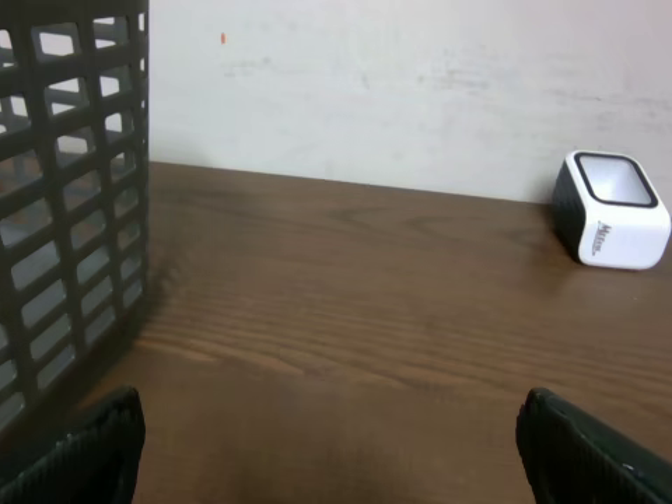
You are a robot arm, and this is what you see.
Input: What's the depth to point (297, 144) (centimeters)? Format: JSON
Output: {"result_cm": 58.3}
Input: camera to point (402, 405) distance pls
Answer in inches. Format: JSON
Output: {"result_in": 11.8}
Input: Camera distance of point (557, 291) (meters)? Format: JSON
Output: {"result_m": 0.430}
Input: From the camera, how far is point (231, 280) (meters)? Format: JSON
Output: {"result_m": 0.396}
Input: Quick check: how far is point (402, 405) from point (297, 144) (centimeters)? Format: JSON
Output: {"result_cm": 38.1}
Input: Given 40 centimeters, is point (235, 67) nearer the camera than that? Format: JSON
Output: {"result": false}
